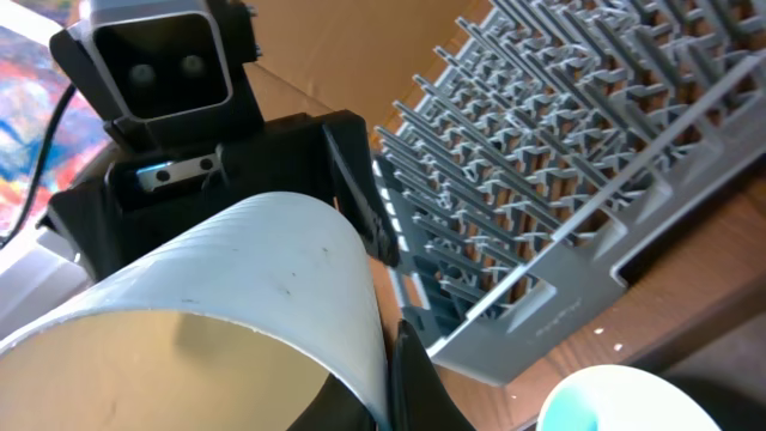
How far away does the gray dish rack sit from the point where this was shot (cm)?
about 42.9 cm
